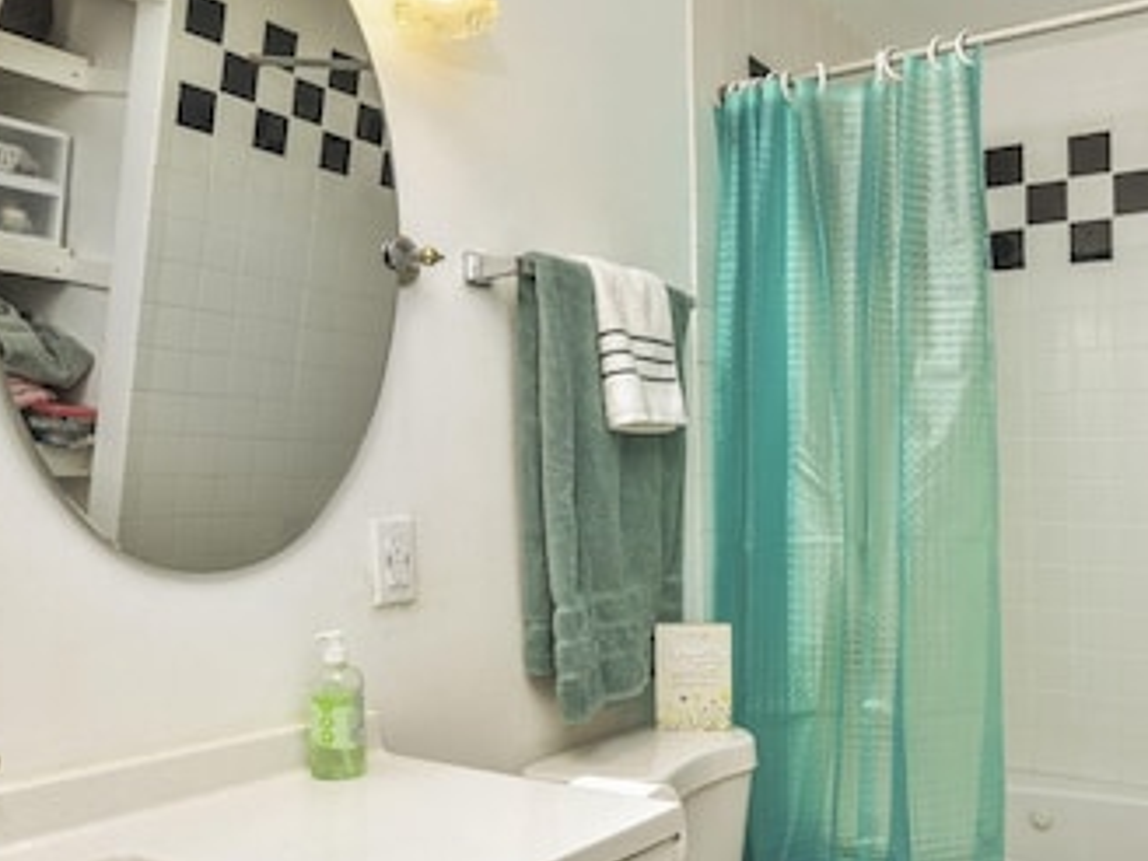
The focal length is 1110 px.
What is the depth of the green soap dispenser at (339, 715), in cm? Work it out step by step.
Opposite edges: (330, 631), (337, 780)
Actual size ≈ 17.1 cm
Size in pixels = √((337 - 330)² + (780 - 631)²) = 149 px
Distance = focal length × actual size / size in pixels = 1110 × 17.1 / 149 = 127.4 cm
